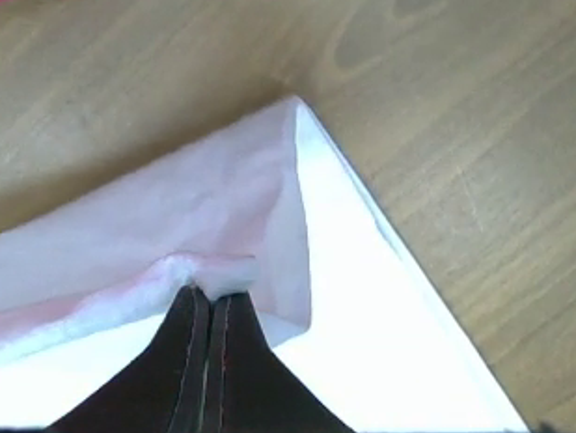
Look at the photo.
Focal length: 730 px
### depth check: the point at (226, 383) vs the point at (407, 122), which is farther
the point at (407, 122)

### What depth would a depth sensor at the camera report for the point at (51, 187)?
25.8cm

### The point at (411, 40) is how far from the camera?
25.0cm

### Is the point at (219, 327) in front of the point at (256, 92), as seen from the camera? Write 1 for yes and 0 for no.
1

